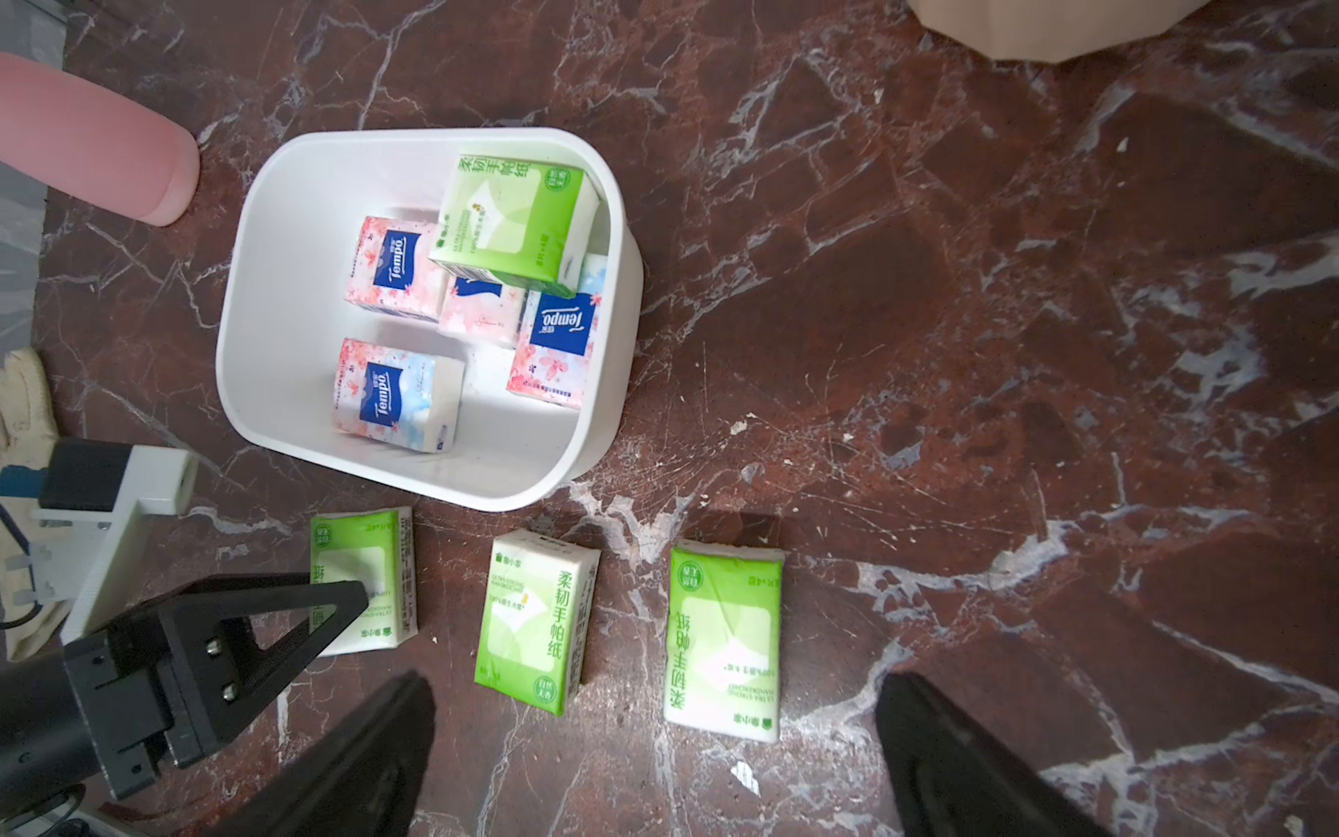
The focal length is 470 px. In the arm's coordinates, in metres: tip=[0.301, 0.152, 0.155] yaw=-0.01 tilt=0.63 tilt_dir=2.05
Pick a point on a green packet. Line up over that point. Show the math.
Green packet: at (722, 635)
Where the gripper would land: (745, 568)
Error right in the image ≈ -0.010 m
Error up in the image ≈ -0.028 m
Image right, in the arm's axes = (cos(yaw), sin(yaw)) = (cos(-0.01), sin(-0.01)) = (1.000, -0.010)
Image up, in the arm's axes = (-sin(yaw), cos(yaw)) = (0.010, 1.000)
Move = error right × image right + error up × image up = -0.010 × (1.000, -0.010) + (-0.028) × (0.010, 1.000) = (-0.010, -0.028) m
Target = tip + move = (0.301, 0.152) + (-0.010, -0.028) = (0.291, 0.124) m
Length of the move = √((-0.010)² + (-0.028)²) = 0.030 m
Lined up before the move (within 0.02 m)? 0.030 ≥ 0.02, so no
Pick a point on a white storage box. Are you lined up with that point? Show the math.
White storage box: at (337, 178)
Where the gripper would land: (745, 568)
Error right in the image ≈ -0.243 m
Error up in the image ≈ 0.202 m
Image right, in the arm's axes = (cos(yaw), sin(yaw)) = (cos(-0.01), sin(-0.01)) = (1.000, -0.010)
Image up, in the arm's axes = (-sin(yaw), cos(yaw)) = (0.010, 1.000)
Move = error right × image right + error up × image up = -0.243 × (1.000, -0.010) + 0.202 × (0.010, 1.000) = (-0.241, 0.204) m
Target = tip + move = (0.301, 0.152) + (-0.241, 0.204) = (0.060, 0.356) m
Length of the move = √((-0.241)² + 0.204²) = 0.316 m
Lined up (within 0.02 m)? 0.316 ≥ 0.02, so no
